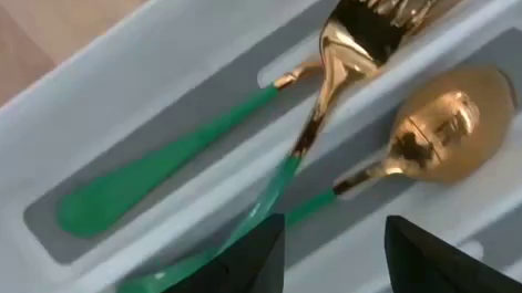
- Is the spoon at pixel column 451, row 119 still farther away than 1 inch along the line the tool tip is pointing?
= Yep
- quick check: the spoon at pixel column 451, row 119 left or right of the tool tip
= right
- In the wrist image, what vertical offset does the spoon at pixel column 451, row 119 have from the end effector's pointing axis in inches? Use signs: + is down.
= -0.9
